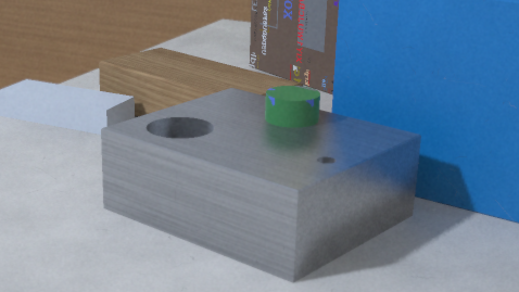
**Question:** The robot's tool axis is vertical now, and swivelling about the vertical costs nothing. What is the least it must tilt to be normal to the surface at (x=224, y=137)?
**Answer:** 0°

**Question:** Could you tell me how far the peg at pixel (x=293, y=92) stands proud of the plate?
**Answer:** 0.010 metres

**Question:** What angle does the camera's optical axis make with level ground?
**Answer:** 19°

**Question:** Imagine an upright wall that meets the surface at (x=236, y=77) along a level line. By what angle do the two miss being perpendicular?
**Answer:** 0°

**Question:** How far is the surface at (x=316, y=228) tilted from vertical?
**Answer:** 0°

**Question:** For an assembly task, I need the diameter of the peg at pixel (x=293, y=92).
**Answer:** 0.020 metres

